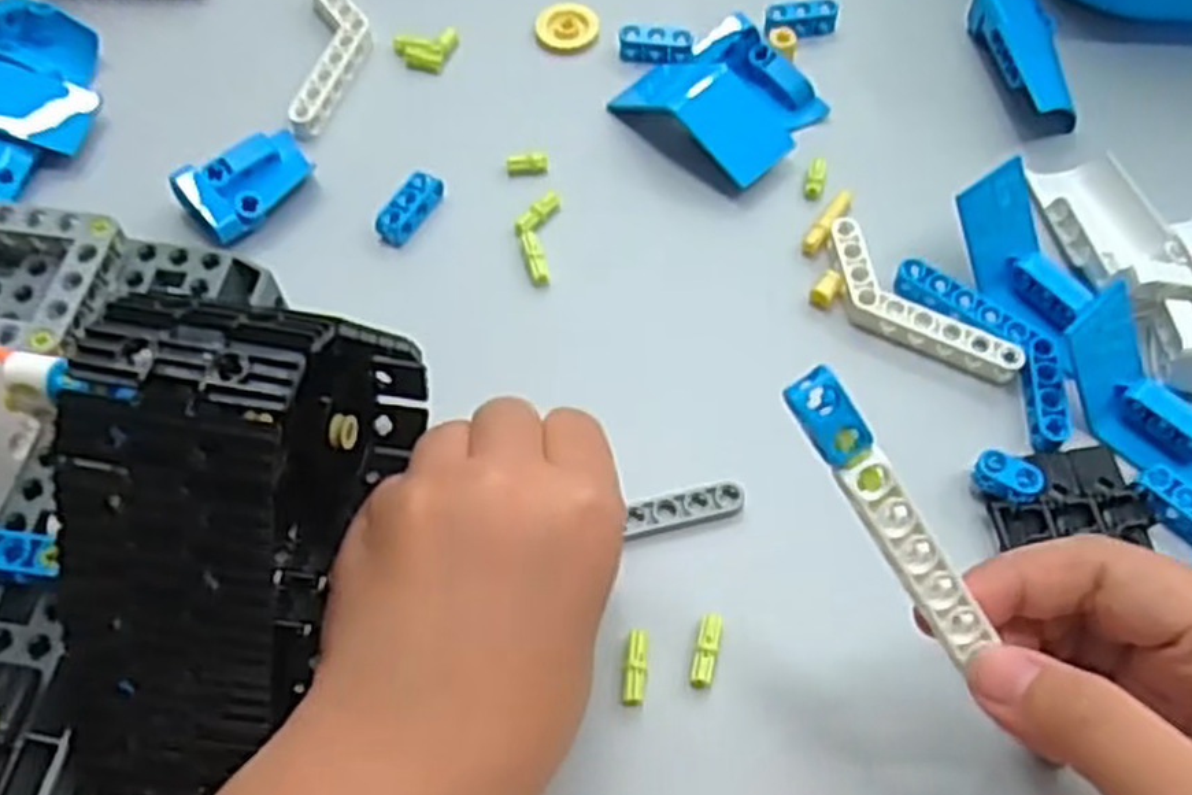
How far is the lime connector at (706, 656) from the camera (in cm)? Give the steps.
Opposite edges: (714, 614), (698, 690)
Real span ≈ 2.2 cm
Span in the image = √((714 − 698)² + (690 − 614)²) = 78 px
Focal length ≈ 1030 px
Depth = focal length × real span ÷ span in the image = 1030 × 2.2 ÷ 78 = 29.1 cm
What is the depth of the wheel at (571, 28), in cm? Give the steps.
Opposite edges: (534, 27), (600, 27)
Real span ≈ 2.7 cm
Span in the image = 600 − 534 = 66 px
Depth = focal length × real span ÷ span in the image = 1030 × 2.7 ÷ 66 = 42.1 cm
